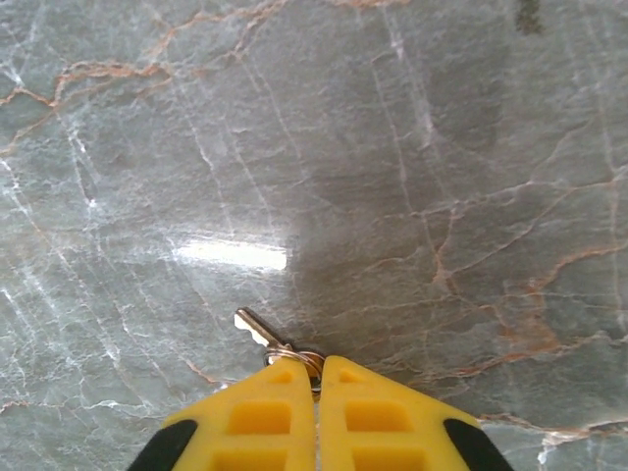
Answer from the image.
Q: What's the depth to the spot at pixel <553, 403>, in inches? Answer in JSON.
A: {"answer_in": 3.3}
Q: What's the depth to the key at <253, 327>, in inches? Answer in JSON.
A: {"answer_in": 3.7}
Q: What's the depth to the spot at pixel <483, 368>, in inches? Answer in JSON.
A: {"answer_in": 3.3}
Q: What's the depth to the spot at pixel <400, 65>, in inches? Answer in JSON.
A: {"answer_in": 2.6}
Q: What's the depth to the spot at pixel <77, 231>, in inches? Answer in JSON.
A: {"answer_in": 3.8}
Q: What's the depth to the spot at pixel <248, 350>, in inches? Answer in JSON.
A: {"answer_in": 3.9}
